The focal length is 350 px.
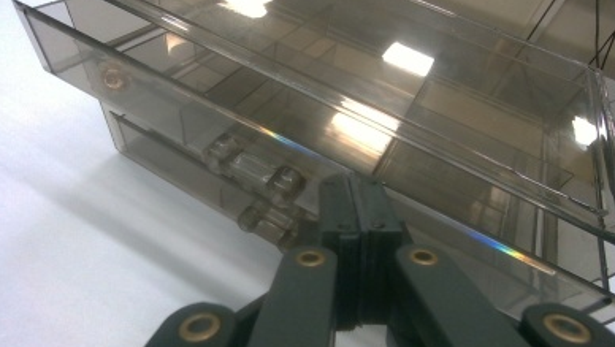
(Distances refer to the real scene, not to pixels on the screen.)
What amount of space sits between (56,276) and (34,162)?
8.2cm

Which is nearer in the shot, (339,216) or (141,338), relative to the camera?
(339,216)

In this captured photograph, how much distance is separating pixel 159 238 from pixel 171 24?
116 millimetres

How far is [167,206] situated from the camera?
8.02 inches

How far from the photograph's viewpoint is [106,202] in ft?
0.657

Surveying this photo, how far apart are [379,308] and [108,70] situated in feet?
0.440

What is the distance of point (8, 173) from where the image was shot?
20.3 centimetres

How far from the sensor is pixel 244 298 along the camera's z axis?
0.175 meters

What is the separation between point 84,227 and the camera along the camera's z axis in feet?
0.616

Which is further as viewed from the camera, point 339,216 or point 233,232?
point 233,232

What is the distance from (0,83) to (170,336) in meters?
0.291

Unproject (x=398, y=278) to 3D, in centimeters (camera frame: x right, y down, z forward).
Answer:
(1.8, 2.1, 6.8)

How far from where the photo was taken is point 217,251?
0.624 ft

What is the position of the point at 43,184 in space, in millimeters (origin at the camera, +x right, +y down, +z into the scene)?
(-152, 6, 201)

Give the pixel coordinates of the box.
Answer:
[378, 91]

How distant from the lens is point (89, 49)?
0.134 metres

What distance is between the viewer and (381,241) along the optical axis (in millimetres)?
76

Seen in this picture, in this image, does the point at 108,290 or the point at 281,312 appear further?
the point at 108,290
